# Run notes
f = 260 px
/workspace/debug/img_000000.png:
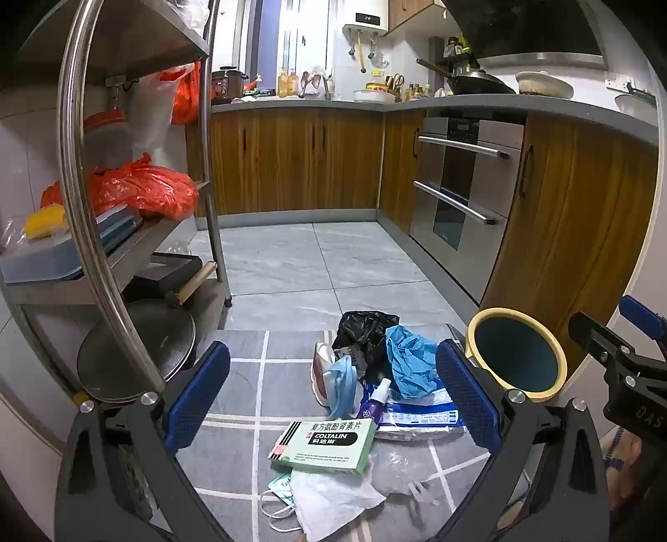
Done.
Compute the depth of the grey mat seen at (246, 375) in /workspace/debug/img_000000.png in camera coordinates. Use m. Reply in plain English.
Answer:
Approximately 0.392 m.
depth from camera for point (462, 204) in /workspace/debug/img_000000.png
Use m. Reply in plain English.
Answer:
0.759 m from the camera.
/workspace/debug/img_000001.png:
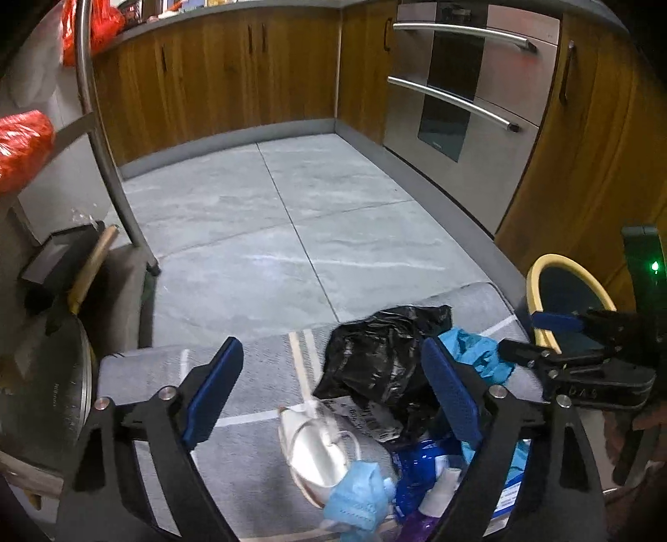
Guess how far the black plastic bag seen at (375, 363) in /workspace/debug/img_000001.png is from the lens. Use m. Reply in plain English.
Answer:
Close to 0.146 m.
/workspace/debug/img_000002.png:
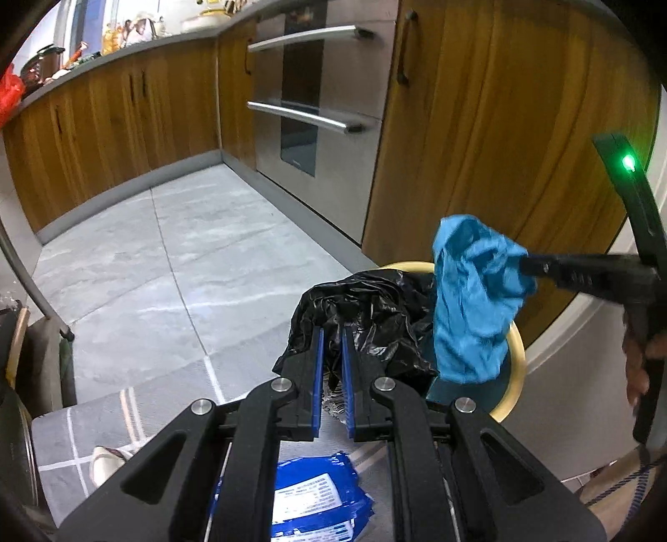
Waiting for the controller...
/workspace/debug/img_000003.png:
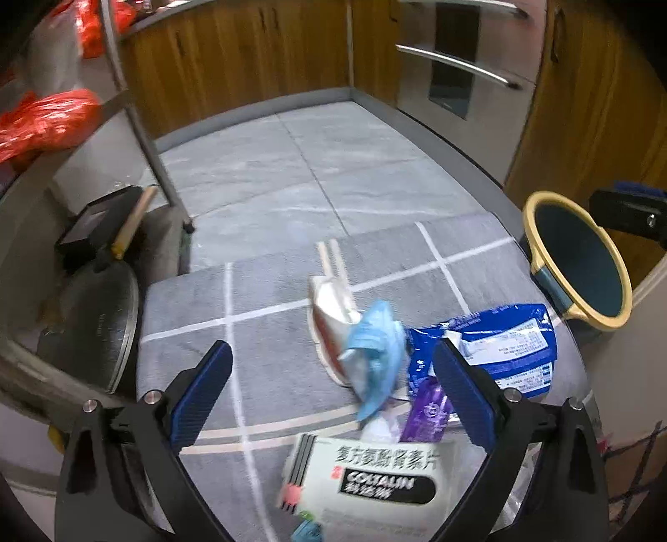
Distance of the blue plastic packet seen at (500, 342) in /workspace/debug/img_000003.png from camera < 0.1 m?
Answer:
No.
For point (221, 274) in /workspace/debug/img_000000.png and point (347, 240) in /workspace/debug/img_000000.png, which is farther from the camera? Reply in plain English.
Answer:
point (347, 240) in /workspace/debug/img_000000.png
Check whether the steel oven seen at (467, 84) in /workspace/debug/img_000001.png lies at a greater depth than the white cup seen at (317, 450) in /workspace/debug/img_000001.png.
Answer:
Yes.
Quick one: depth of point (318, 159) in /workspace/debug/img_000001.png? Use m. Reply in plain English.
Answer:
Maybe 1.048 m.
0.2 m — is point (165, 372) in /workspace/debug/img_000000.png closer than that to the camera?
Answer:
No.
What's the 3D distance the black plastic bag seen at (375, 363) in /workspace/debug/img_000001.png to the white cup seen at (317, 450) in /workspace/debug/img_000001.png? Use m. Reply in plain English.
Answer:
Best guess: 0.065 m.
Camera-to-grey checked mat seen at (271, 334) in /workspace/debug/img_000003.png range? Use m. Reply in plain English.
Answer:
0.245 m.
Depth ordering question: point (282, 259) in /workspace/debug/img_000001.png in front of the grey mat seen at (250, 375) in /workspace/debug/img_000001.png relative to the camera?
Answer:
No.
